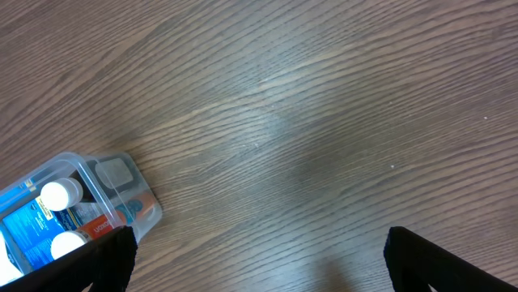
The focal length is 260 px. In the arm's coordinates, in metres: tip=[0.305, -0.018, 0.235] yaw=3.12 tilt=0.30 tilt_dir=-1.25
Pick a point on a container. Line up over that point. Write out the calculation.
Container: at (107, 173)
Going straight down, the gripper lands at: (277, 145)
Gap right in the picture ≈ -0.195 m
Gap up in the picture ≈ -0.028 m
Picture right, in the arm's axes = (cos(yaw), sin(yaw)) = (cos(3.12), sin(3.12)) = (-1.000, 0.022)
Picture up, in the arm's axes = (-sin(yaw), cos(yaw)) = (-0.022, -1.000)
Move = gap right × picture right + gap up × picture up = -0.195 × (-1.000, 0.022) + (-0.028) × (-0.022, -1.000) = (0.196, 0.024) m
Target = tip + move = (0.305, -0.018) + (0.196, 0.024) = (0.501, 0.006) m
Distance to move = √(0.196² + 0.024²) = 0.197 m
Lined up before the move (within 0.02 m)? 0.197 ≥ 0.02, so no
